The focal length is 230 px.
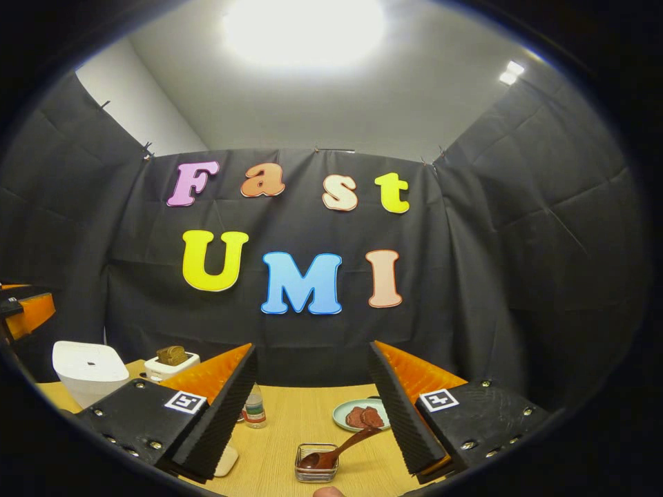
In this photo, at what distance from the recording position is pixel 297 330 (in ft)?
2.893

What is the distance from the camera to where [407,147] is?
2.396m

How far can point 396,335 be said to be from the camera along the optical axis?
914mm

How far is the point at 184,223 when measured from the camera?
904 mm

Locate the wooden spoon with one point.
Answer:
(339,451)

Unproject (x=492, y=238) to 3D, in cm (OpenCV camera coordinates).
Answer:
(69.5, -5.1, 77.7)

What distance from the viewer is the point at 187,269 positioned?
85.0 cm

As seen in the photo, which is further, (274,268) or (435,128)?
(435,128)

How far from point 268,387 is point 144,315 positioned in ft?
2.297

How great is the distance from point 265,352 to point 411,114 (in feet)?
8.751

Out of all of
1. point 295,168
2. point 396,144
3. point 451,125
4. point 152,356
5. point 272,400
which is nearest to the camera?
point 272,400

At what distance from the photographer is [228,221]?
0.969 metres

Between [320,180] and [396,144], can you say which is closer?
[320,180]

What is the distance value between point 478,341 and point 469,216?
65.0 cm

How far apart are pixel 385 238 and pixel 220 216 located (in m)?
0.811

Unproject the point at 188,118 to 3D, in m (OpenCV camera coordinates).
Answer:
(-1.822, -1.972, 1.978)

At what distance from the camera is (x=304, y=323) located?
0.897 metres

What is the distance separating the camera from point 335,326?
908mm
